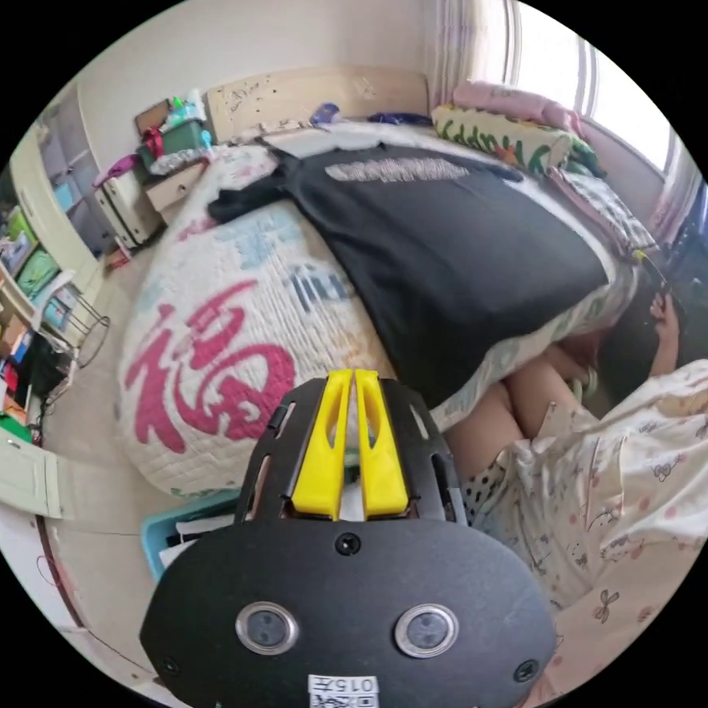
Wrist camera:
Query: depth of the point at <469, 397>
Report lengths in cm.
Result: Depth: 32.6 cm.
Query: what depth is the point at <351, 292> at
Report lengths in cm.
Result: Close to 29.0 cm.
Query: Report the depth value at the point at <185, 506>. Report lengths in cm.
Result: Around 33.9 cm.
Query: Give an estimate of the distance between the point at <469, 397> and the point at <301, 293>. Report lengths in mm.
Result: roughly 292 mm
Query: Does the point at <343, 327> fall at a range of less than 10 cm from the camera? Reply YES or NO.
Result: NO.
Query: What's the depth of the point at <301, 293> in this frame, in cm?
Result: It's 28.6 cm away.
